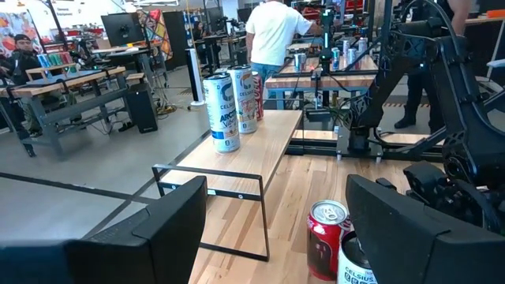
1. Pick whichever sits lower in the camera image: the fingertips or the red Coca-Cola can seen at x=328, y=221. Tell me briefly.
The red Coca-Cola can seen at x=328, y=221 is lower in the camera image.
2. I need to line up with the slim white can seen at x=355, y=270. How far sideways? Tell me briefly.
It's 9.6 cm to the right.
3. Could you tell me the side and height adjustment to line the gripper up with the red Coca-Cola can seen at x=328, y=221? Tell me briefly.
9.7 cm to the right and 17.6 cm down, then it's aligned.
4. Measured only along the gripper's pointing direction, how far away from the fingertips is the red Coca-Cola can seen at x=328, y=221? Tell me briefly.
That'd be 21.4 cm.
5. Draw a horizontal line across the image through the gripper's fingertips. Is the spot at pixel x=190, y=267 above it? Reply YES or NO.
NO.
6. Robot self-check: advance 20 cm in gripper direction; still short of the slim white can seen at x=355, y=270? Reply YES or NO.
NO
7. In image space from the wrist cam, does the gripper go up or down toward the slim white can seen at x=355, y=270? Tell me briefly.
Go down.
